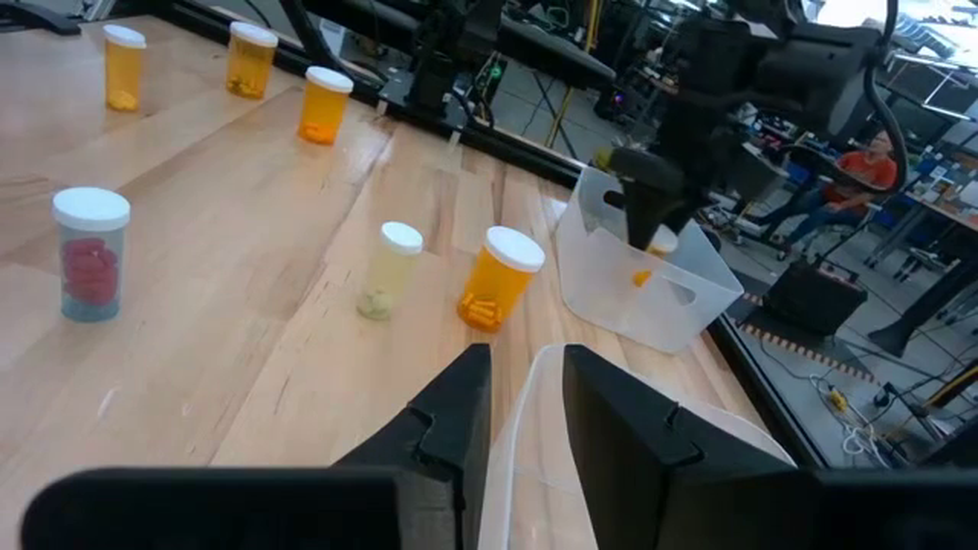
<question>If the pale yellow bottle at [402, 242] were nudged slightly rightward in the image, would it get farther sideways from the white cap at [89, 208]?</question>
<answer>yes</answer>
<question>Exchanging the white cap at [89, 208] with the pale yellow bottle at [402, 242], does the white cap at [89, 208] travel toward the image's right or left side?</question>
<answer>right</answer>
